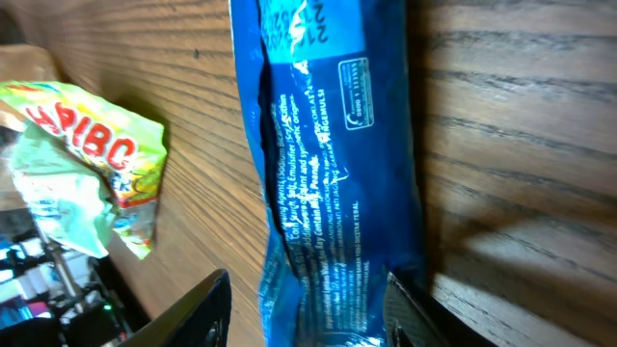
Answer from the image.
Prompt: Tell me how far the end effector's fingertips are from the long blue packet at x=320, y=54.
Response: 6.6 cm.

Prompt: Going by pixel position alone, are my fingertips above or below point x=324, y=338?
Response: Above.

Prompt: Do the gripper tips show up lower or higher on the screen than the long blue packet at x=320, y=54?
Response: Lower.

